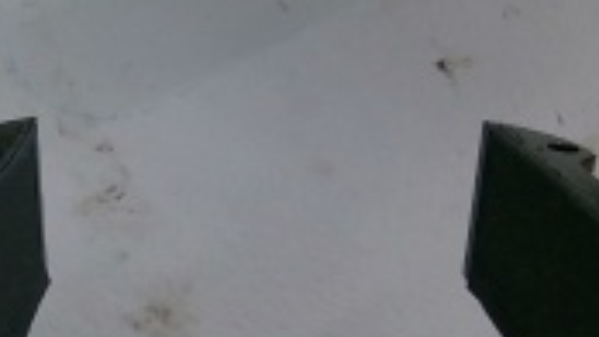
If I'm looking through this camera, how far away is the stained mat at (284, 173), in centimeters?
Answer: Roughly 21.3 centimeters.
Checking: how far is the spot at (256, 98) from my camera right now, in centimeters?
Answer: Roughly 22.7 centimeters.
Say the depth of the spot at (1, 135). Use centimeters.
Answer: Roughly 9.4 centimeters.
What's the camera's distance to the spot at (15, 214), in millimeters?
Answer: Roughly 88 millimeters.
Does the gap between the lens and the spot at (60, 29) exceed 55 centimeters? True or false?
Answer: False.
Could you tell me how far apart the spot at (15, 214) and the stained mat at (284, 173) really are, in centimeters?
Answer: Roughly 12.8 centimeters.
